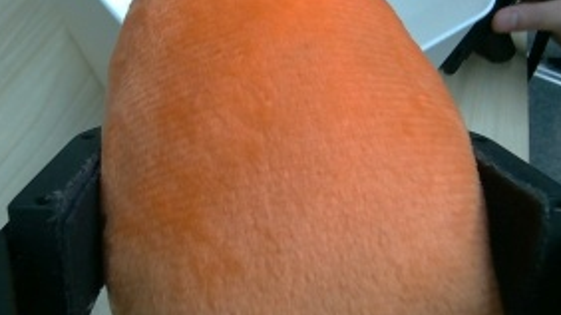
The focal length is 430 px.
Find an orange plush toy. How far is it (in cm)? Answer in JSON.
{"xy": [299, 252], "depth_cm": 5.9}
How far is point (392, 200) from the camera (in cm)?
6.2
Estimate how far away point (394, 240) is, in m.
0.061
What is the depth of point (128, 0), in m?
0.376
